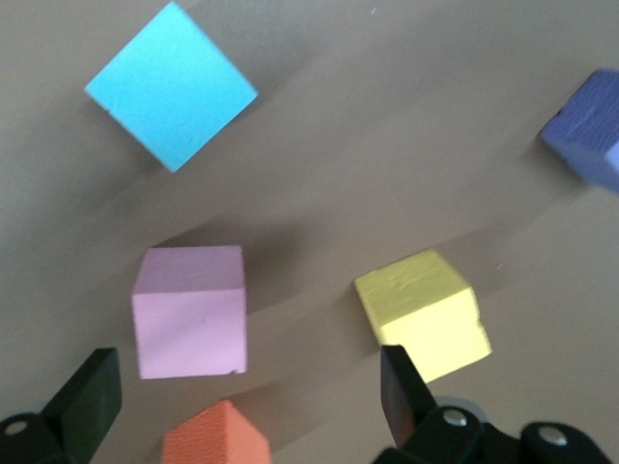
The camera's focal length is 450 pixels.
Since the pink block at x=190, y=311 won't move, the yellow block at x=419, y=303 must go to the left in the image to meet it.
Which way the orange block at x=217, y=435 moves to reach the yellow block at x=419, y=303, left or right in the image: right.
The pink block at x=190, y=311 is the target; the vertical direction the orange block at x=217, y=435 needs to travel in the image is up.
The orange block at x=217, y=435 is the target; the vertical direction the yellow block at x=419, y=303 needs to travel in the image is down.
